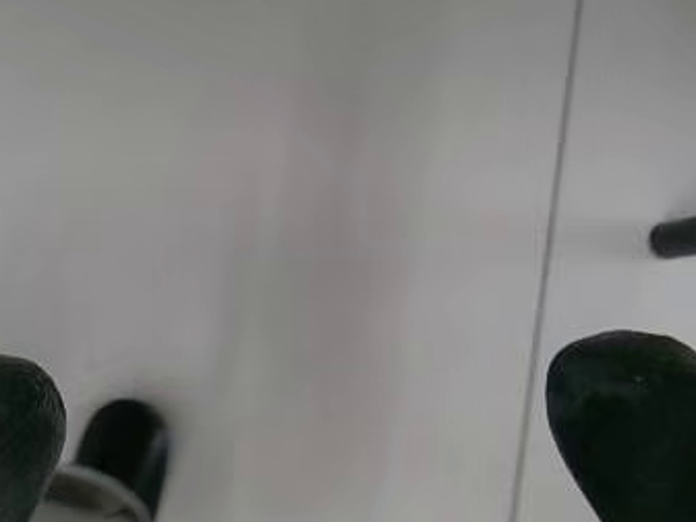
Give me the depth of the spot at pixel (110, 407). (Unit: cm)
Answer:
It's roughly 59.0 centimetres from the lens.
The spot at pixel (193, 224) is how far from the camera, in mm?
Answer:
Depth: 630 millimetres.
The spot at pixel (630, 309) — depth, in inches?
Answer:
28.2 inches.
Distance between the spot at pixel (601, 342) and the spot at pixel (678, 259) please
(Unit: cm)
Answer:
It's about 67.9 centimetres.
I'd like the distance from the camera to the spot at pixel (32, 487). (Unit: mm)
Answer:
It's 90 millimetres away.
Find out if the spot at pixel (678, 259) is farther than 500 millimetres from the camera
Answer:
yes
